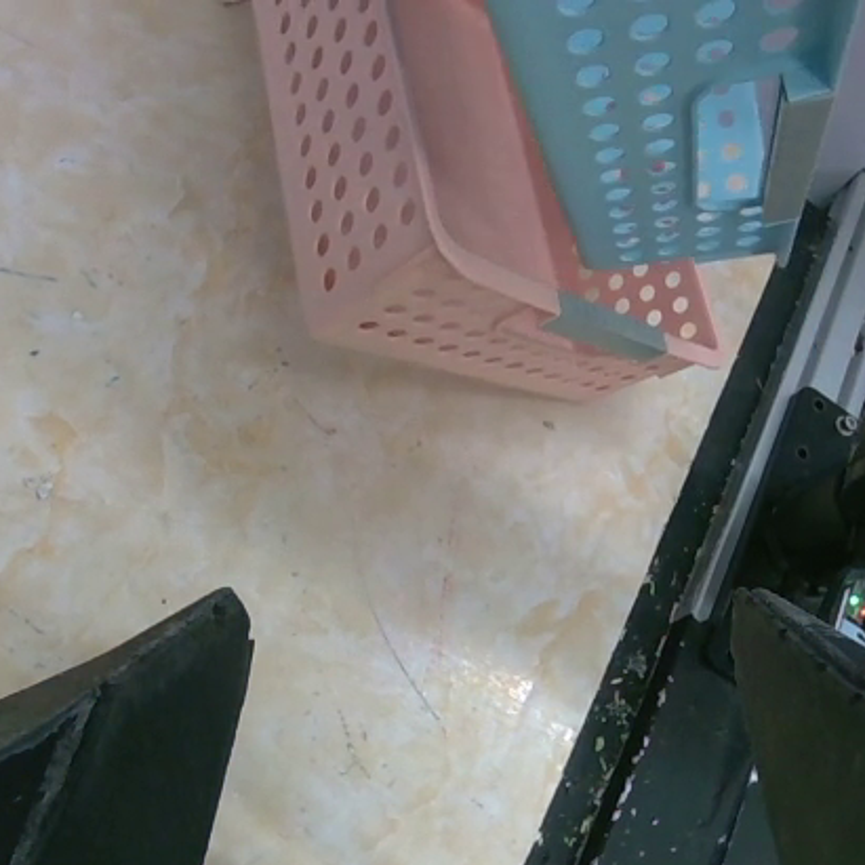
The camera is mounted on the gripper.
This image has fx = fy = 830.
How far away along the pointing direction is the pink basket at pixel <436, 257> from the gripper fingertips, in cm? 14.4 centimetres.
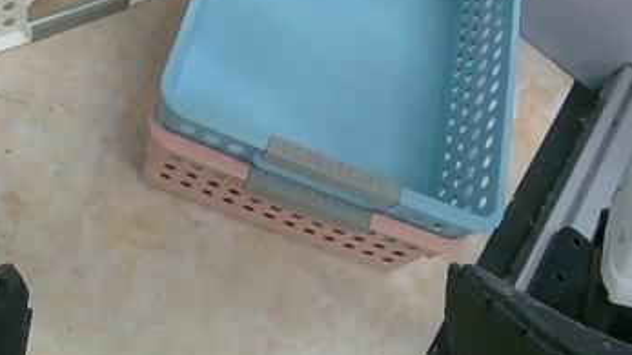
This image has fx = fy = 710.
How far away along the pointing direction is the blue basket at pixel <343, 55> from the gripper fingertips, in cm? 34.7 centimetres.
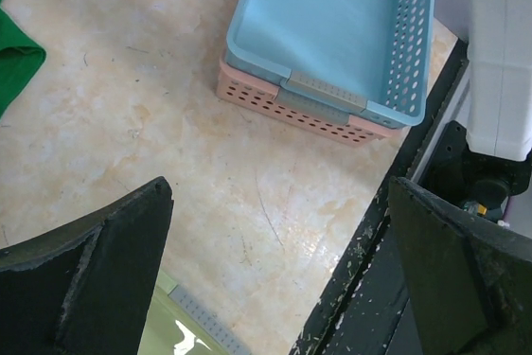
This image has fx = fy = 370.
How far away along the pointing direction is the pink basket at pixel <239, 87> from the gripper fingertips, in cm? 21.2 centimetres.
